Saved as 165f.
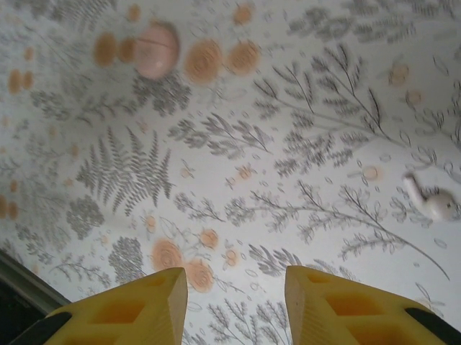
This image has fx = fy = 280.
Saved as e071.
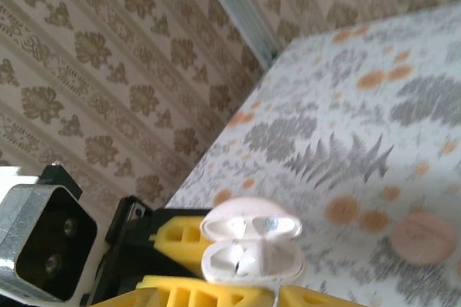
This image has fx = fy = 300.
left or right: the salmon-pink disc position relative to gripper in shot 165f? Left
